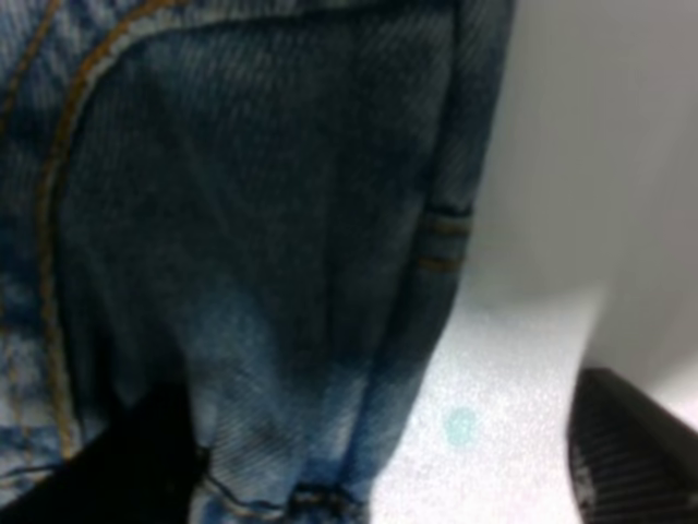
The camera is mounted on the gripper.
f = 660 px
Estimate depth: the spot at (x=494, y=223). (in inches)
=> 4.0 inches
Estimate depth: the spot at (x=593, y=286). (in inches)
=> 4.2 inches
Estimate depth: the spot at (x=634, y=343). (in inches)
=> 4.3 inches
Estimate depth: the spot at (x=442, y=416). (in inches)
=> 4.7 inches
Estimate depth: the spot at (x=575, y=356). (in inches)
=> 4.4 inches
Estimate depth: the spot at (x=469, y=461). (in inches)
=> 4.9 inches
